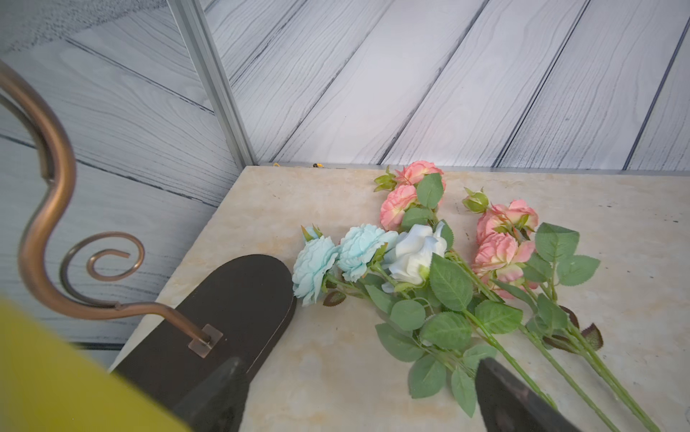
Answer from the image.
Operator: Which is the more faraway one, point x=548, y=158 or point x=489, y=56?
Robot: point x=548, y=158
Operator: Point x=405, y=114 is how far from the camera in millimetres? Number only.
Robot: 406
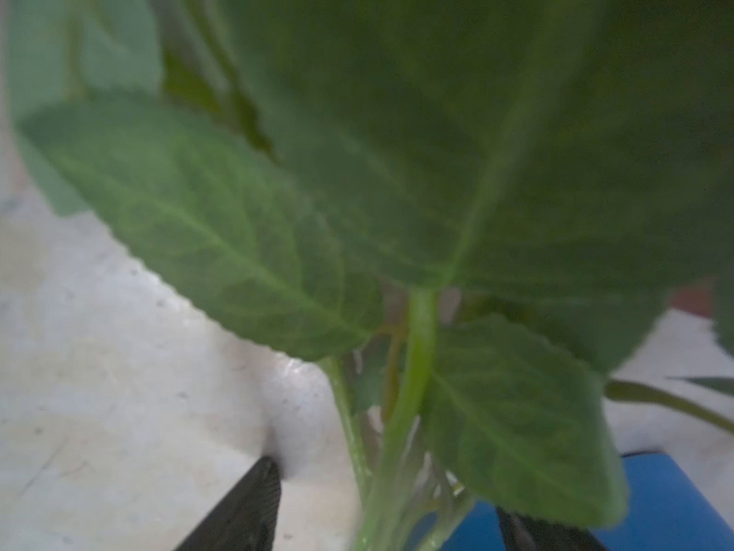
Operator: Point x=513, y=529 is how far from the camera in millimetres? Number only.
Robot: 76
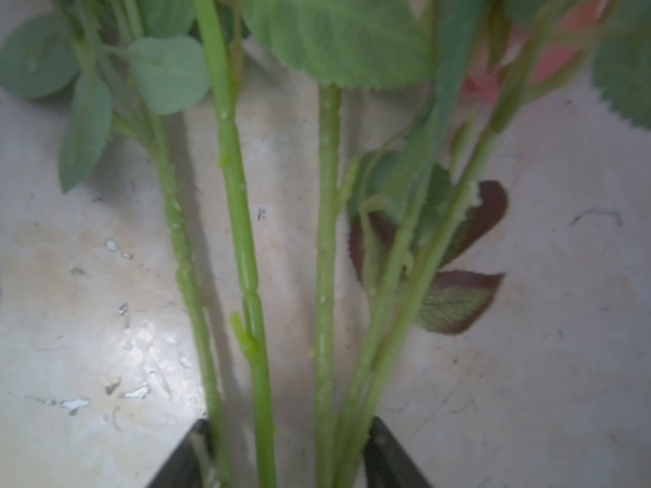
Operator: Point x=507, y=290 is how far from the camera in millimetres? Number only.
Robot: 102
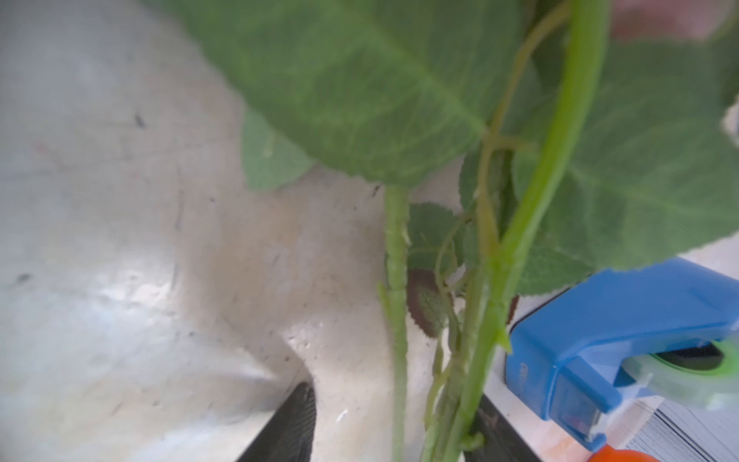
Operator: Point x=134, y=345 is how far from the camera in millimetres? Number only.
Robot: 62
